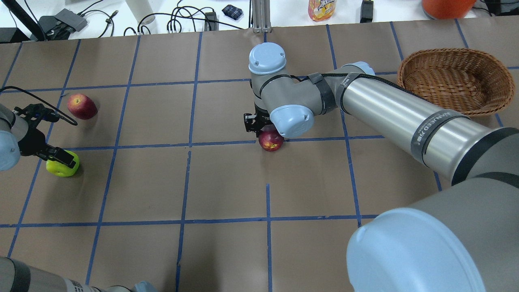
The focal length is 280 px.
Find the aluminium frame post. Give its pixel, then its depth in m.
(261, 22), 1.026 m
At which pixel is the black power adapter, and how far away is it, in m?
(366, 15), 1.154 m
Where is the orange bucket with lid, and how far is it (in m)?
(438, 9), 1.105 m
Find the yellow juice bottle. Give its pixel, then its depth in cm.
(318, 10), 114.6 cm
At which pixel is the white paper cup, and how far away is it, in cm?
(140, 9), 116.7 cm
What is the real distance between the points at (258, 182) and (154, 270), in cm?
36.2
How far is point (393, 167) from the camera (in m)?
0.829
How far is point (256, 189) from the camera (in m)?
0.826
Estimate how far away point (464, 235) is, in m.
0.203
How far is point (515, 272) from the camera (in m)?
0.188
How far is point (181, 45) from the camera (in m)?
1.066
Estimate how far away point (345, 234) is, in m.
0.759
